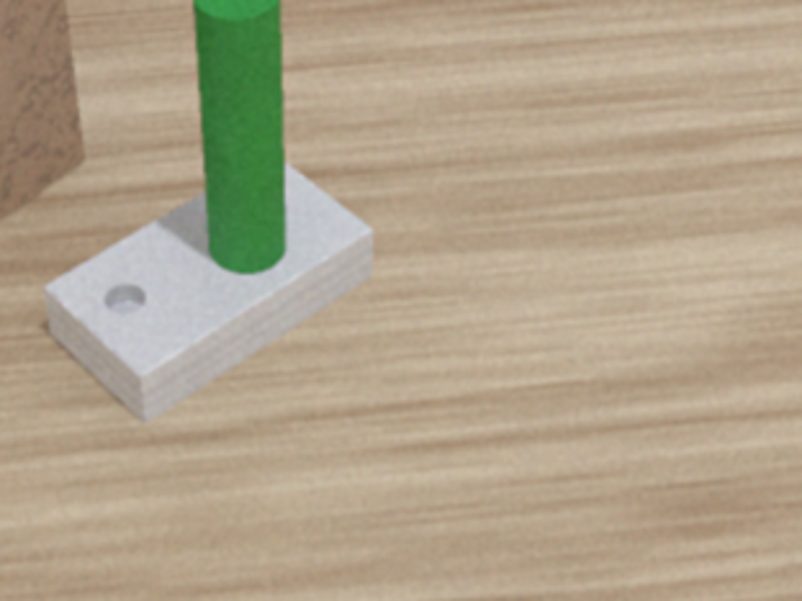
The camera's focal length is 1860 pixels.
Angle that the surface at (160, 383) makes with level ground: 89°
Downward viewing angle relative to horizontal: 47°
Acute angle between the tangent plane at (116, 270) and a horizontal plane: 1°
